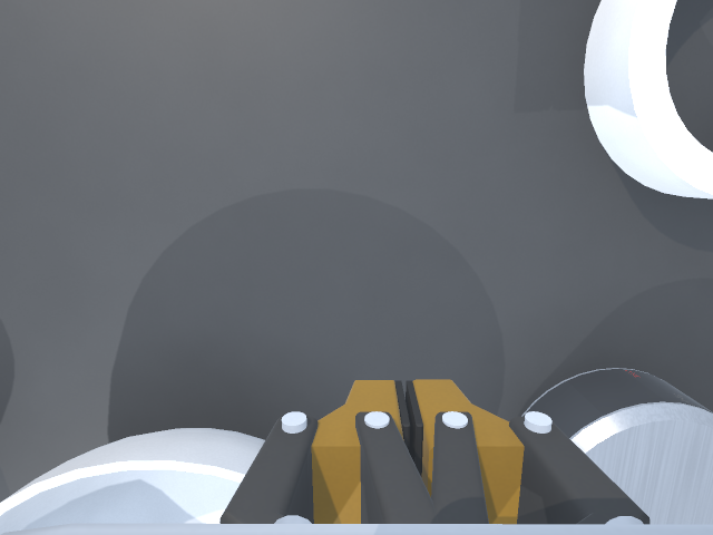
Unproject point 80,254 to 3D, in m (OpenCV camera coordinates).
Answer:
(-0.105, -0.005, 0.159)

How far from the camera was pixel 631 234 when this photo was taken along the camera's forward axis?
0.538ft

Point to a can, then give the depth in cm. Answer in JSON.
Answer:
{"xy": [641, 439], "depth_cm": 14.5}

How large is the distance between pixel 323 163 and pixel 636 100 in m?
0.103

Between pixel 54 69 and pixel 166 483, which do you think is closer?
pixel 54 69

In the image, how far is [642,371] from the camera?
0.568 feet

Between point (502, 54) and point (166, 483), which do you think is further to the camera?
point (166, 483)

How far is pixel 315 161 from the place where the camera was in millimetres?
154

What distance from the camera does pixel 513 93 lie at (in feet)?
0.494

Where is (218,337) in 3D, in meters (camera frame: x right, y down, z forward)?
(-0.055, 0.028, 0.168)

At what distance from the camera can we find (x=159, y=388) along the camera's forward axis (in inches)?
6.79

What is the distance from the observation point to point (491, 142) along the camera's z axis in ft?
0.506

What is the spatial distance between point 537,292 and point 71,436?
20.2 centimetres

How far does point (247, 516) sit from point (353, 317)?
4.47 inches

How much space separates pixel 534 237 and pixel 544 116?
1.77 inches

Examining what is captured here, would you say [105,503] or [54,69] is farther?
[105,503]

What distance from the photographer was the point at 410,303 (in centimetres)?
16.8

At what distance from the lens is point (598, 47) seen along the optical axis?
0.462 ft
